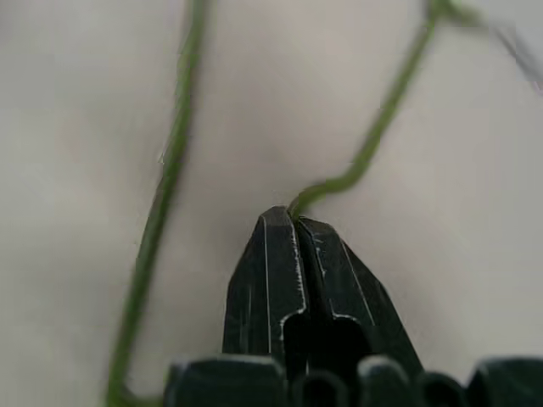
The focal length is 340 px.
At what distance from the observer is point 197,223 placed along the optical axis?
9.9cm

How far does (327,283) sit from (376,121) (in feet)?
0.242

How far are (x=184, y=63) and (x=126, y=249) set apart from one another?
57mm

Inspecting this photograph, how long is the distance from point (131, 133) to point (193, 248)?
0.121ft

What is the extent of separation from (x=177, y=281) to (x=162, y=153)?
1.45 inches

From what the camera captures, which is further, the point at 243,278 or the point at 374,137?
the point at 374,137

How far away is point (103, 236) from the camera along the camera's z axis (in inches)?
3.56

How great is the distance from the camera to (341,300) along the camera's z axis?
0.060 meters

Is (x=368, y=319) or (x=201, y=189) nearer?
(x=368, y=319)

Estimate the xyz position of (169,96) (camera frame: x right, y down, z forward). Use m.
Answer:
(-0.028, -0.030, 0.098)

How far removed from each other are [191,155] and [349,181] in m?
0.052

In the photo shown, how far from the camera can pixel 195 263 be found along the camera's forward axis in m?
0.097

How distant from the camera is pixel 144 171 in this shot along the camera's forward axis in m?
0.095

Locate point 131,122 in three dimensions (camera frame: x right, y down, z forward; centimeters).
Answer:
(-3.8, -2.2, 9.4)

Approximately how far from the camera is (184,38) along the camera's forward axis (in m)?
0.100

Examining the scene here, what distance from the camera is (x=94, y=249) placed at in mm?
90

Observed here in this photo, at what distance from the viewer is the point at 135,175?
0.094 m

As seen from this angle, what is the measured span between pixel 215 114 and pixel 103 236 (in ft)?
0.156

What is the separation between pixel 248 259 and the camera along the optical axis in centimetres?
6.9

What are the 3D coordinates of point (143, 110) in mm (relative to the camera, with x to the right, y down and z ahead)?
(-35, -25, 96)
